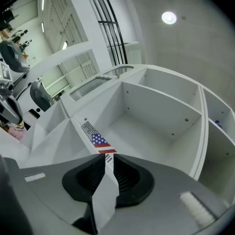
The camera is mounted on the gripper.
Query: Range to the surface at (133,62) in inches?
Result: That's 127 inches.
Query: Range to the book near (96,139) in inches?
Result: That's 8 inches.
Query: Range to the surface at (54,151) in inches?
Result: That's 9 inches.
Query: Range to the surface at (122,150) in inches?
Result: That's 14 inches.
